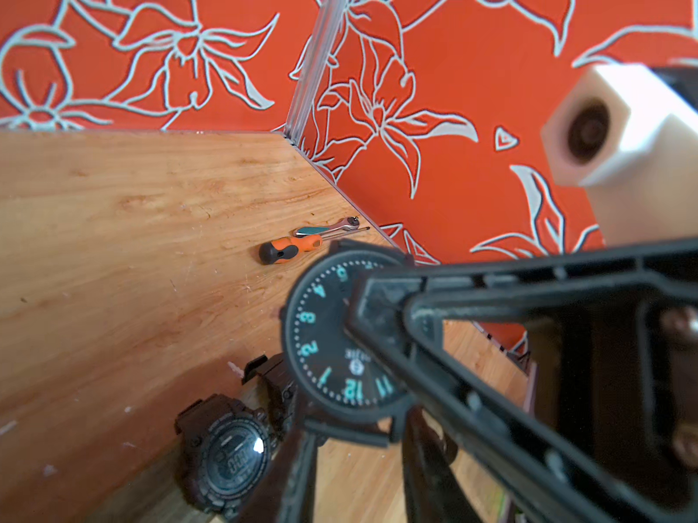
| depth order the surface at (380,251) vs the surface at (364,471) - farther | the surface at (364,471) |
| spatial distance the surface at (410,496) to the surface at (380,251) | 0.06m |
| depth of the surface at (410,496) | 0.08m |
